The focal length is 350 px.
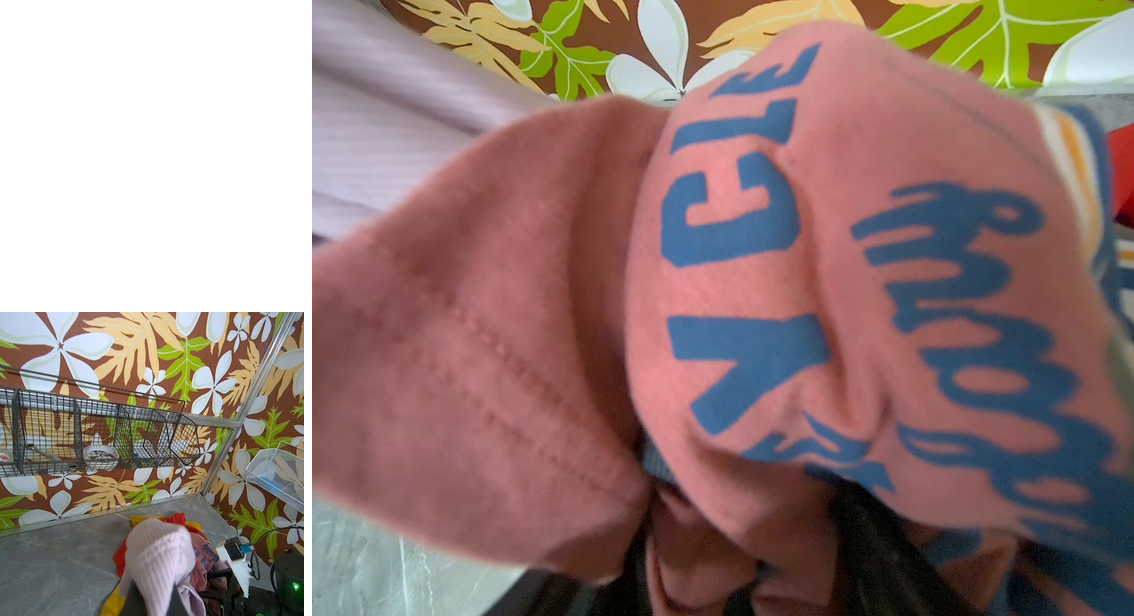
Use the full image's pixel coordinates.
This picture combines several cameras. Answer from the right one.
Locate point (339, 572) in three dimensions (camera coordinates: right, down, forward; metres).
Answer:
(-0.289, 0.187, 0.266)

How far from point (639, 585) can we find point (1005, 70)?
45.6 cm

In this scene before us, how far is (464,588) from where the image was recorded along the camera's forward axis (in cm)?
23.6

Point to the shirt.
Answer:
(717,319)

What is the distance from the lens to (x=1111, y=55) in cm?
28.4

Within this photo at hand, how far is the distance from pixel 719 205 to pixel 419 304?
0.154ft

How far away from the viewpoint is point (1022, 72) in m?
0.314

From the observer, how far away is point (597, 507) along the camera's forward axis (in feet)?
0.200

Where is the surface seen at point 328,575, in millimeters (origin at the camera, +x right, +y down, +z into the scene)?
(-298, 189, 267)

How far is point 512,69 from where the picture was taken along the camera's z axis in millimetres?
537

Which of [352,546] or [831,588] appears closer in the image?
[831,588]

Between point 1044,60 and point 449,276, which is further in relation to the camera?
point 1044,60

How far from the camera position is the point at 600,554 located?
6.2 cm

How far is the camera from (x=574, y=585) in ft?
0.208

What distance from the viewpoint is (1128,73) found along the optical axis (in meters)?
0.288

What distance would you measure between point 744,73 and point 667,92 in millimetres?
468

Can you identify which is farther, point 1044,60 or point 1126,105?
point 1044,60

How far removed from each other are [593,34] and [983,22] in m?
0.426
